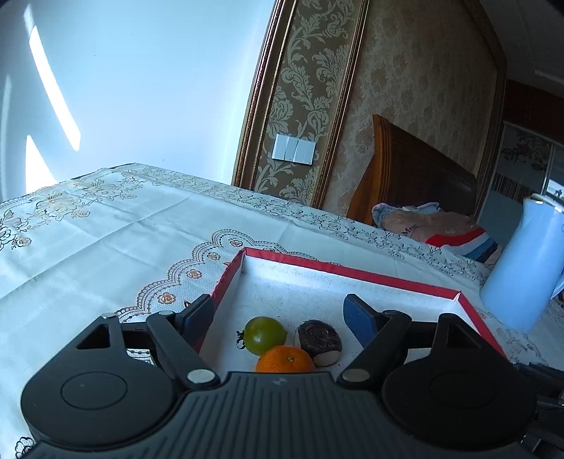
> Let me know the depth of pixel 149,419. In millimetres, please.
Looks like 41 millimetres.
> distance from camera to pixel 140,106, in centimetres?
I'd estimate 66.9 centimetres.
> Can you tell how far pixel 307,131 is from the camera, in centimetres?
Roughly 93.2 centimetres.
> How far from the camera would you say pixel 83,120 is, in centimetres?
Approximately 59.3 centimetres.
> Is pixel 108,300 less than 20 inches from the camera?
Yes
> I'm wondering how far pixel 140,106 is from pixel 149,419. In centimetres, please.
Looks like 86.6 centimetres.
